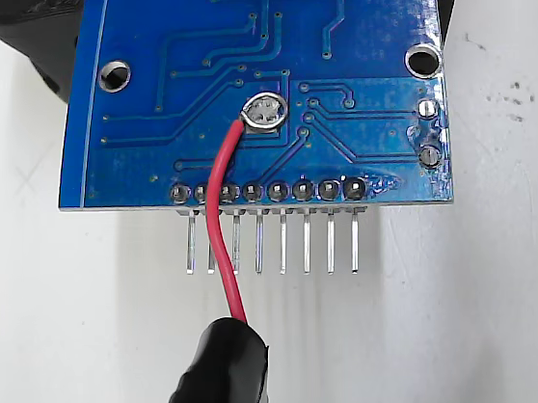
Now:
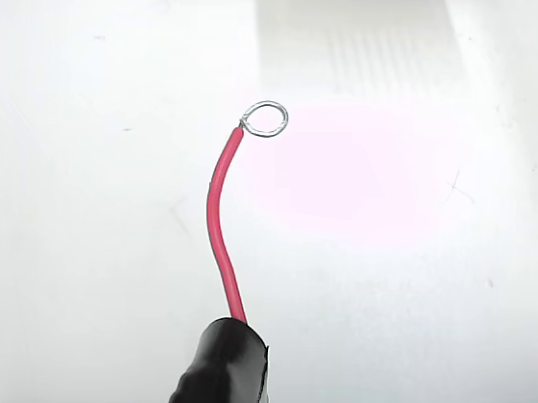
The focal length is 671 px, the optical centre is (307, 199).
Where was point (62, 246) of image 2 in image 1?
out of view
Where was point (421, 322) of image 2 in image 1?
out of view
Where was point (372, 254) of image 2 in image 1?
out of view
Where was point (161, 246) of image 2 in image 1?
out of view
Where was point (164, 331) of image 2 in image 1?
out of view
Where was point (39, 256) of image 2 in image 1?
out of view
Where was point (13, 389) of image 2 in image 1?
out of view
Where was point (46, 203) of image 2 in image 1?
out of view
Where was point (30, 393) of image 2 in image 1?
out of view
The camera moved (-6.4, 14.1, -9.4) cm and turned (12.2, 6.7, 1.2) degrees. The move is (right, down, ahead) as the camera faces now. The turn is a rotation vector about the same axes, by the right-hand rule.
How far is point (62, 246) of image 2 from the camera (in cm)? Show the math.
Match in image 1: out of view, so can't triangulate
Depth ≈ 24.6 cm
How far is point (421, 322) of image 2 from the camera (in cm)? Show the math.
Match in image 1: out of view, so can't triangulate
Depth ≈ 23.8 cm
